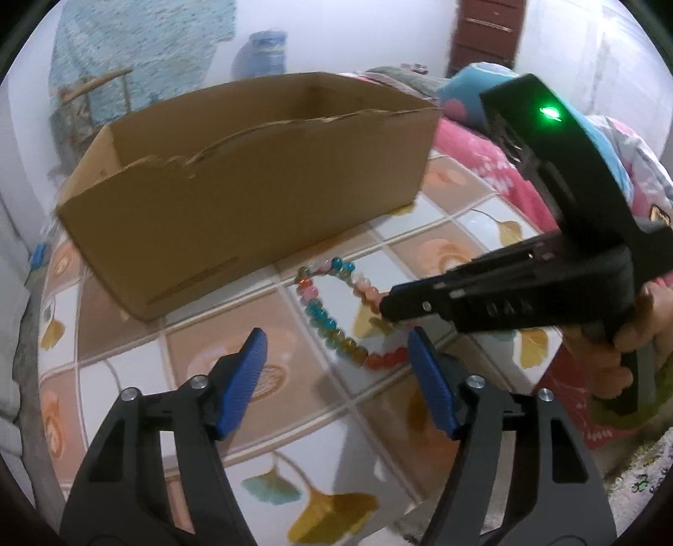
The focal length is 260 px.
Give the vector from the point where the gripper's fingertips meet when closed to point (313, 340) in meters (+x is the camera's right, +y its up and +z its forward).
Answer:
(-0.016, -0.013, 0.034)

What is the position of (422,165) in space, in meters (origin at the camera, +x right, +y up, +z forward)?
(0.085, 0.104, 0.239)

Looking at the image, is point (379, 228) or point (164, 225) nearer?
point (164, 225)

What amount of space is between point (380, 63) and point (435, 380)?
8.542 feet

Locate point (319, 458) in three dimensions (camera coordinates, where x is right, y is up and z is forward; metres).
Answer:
(-0.011, -0.106, 0.114)

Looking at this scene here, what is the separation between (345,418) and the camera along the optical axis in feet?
0.43

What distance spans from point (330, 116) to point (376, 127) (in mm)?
202

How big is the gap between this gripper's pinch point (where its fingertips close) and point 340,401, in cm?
4.5

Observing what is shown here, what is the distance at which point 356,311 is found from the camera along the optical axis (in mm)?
183

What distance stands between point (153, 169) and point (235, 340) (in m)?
0.12

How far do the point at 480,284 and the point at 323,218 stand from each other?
0.14m

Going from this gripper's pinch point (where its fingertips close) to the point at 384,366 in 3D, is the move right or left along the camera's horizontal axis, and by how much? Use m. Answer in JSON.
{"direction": "right", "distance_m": 0.030}

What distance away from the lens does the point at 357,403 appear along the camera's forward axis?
0.14 metres

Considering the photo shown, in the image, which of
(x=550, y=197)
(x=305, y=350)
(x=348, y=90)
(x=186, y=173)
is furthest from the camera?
(x=348, y=90)

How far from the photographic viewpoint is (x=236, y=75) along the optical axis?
1.35 metres

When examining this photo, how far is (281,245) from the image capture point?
19.6 centimetres

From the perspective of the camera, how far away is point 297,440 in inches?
4.74

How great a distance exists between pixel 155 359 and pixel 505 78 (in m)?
0.69

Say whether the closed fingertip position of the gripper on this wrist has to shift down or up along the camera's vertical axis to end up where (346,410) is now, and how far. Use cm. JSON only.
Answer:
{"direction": "down", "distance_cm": 4.9}

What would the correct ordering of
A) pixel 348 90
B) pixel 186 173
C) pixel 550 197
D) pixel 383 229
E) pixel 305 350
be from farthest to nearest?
pixel 348 90 > pixel 383 229 > pixel 305 350 > pixel 186 173 > pixel 550 197

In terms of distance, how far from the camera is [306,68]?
61.36 inches

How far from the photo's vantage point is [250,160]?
0.13 meters

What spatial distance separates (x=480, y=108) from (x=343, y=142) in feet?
1.50

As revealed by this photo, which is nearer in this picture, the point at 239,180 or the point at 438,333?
the point at 239,180

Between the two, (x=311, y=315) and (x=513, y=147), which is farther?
(x=311, y=315)

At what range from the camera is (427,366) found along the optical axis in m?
0.09

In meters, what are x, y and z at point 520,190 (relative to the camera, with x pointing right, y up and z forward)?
(0.290, 0.124, 0.323)
